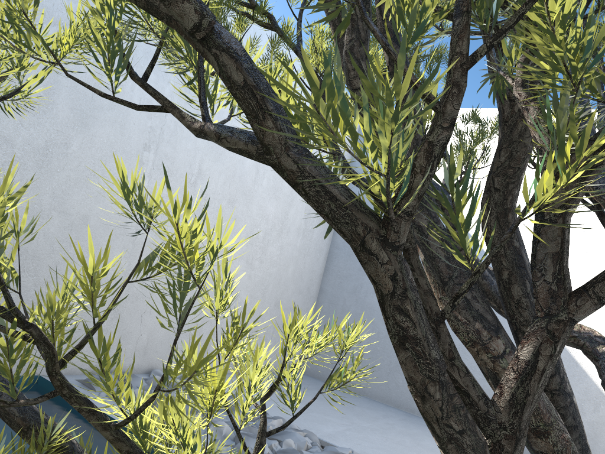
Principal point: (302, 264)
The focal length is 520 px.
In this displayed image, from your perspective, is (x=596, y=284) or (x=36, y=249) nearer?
(x=596, y=284)

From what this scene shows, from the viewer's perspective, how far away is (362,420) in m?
3.86

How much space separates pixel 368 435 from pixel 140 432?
3.29m

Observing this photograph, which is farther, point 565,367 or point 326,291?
point 326,291

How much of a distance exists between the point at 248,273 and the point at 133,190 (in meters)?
4.05

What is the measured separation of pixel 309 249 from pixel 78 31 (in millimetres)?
4557

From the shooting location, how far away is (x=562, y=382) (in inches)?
20.3

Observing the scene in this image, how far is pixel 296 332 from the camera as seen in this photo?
39 cm

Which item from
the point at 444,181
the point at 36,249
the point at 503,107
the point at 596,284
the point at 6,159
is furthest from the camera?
the point at 36,249

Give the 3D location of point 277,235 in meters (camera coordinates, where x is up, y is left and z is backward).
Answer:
(0.26, 0.21, -4.56)

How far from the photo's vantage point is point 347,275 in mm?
5105

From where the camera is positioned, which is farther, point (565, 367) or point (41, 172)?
point (565, 367)

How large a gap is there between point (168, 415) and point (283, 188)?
13.6ft

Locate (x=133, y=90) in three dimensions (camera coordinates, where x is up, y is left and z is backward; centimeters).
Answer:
(106, 103, -317)

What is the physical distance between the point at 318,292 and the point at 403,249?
5020 millimetres

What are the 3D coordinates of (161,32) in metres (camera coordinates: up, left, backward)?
(0.12, 0.07, -0.27)

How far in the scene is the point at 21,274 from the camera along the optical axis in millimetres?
2826

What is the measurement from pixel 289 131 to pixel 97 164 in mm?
3138

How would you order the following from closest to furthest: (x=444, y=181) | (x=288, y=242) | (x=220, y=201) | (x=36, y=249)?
(x=444, y=181) → (x=36, y=249) → (x=220, y=201) → (x=288, y=242)

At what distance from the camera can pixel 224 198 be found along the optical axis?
395 cm

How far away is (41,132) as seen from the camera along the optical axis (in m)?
2.78

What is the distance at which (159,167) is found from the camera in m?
3.43

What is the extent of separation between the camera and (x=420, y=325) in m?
0.22
